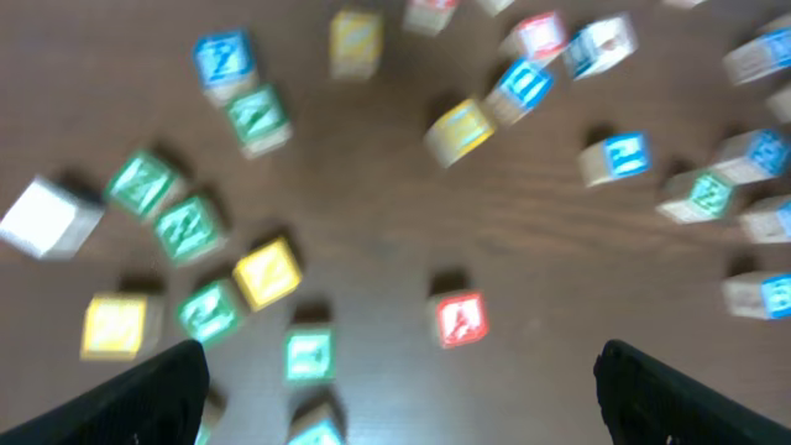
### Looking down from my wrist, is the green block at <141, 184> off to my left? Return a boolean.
True

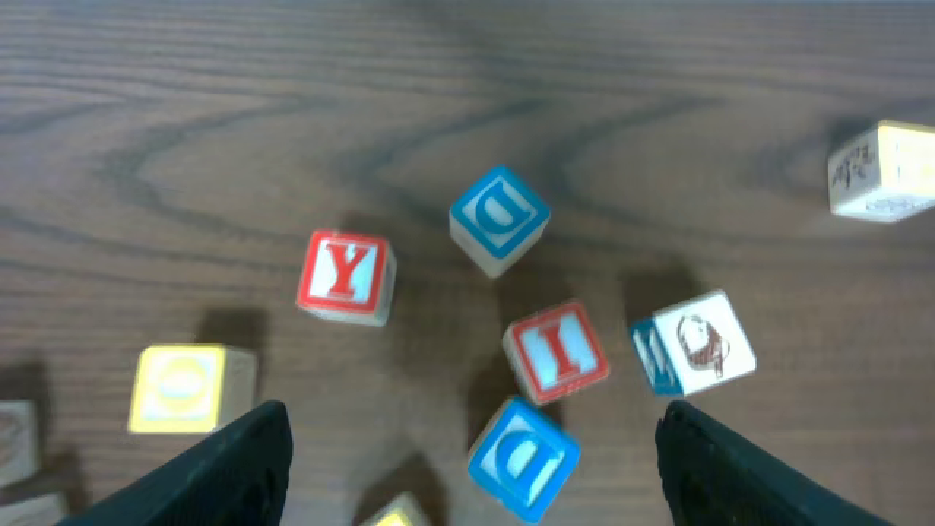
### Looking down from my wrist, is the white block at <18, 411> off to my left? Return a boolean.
True

